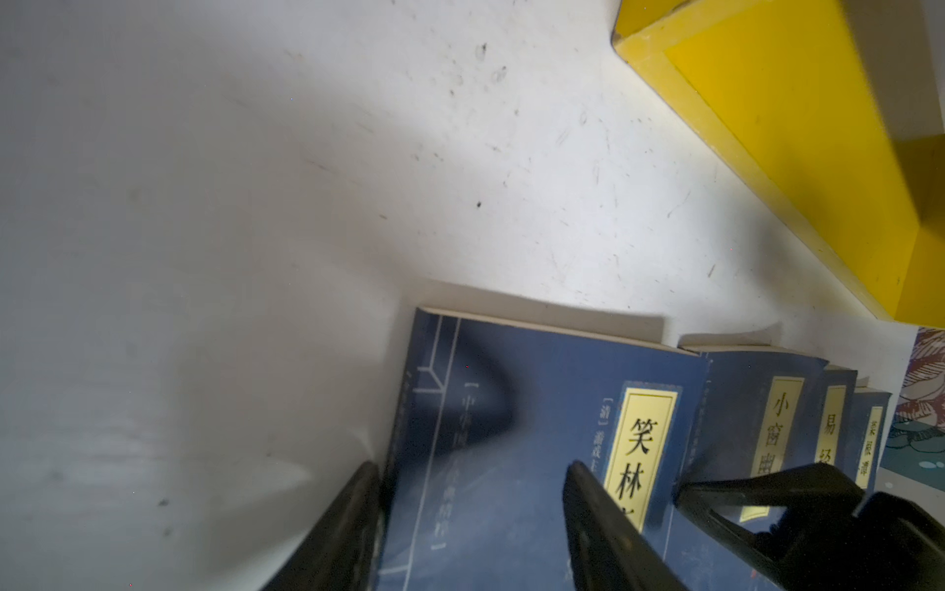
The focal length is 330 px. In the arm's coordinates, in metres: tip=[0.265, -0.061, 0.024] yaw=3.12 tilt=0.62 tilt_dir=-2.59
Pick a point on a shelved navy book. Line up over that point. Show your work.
Shelved navy book: pixel (519, 399)
Spot straight below the gripper: (458, 469)
Gap right in the picture ≈ 0.021 m
Gap up in the picture ≈ 0.016 m
Picture right, in the arm's axes = (cos(yaw), sin(yaw)) = (cos(3.12), sin(3.12)) = (-1.000, 0.022)
Picture up, in the arm's axes = (-sin(yaw), cos(yaw)) = (-0.022, -1.000)
Move = gap right × picture right + gap up × picture up = 0.021 × (-1.000, 0.022) + 0.016 × (-0.022, -1.000) = (-0.021, -0.016) m
New position = tip + move = (0.265, -0.061) + (-0.021, -0.016) = (0.244, -0.077) m
Distance to move = √((-0.021)² + (-0.016)²) = 0.026 m
Already lined up (within 0.02 m)? 0.026 ≥ 0.02, so no
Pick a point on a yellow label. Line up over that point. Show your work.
Yellow label: pixel (647, 407)
Spot straight below the gripper: (458, 469)
Gap right in the picture ≈ 0.087 m
Gap up in the picture ≈ -0.002 m
Picture right, in the arm's axes = (cos(yaw), sin(yaw)) = (cos(3.12), sin(3.12)) = (-1.000, 0.022)
Picture up, in the arm's axes = (-sin(yaw), cos(yaw)) = (-0.022, -1.000)
Move = gap right × picture right + gap up × picture up = 0.087 × (-1.000, 0.022) + (-0.002) × (-0.022, -1.000) = (-0.087, 0.004) m
New position = tip + move = (0.265, -0.061) + (-0.087, 0.004) = (0.178, -0.057) m
Distance to move = √((-0.087)² + 0.004²) = 0.087 m
Already lined up (within 0.02 m)? 0.087 ≥ 0.02, so no
